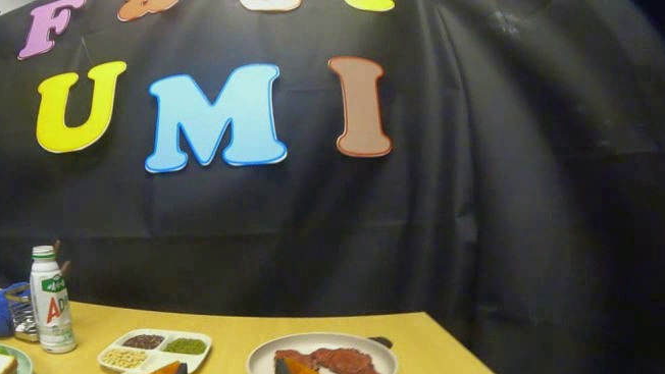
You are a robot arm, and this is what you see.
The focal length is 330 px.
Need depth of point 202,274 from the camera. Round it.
73 centimetres.
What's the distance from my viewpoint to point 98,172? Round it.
72 centimetres.
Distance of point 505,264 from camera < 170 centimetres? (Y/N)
Y.
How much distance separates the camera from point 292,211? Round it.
78 centimetres.
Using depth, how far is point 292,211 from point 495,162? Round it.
56 centimetres.
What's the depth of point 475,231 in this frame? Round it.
83 centimetres.
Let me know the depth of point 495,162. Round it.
81 centimetres.
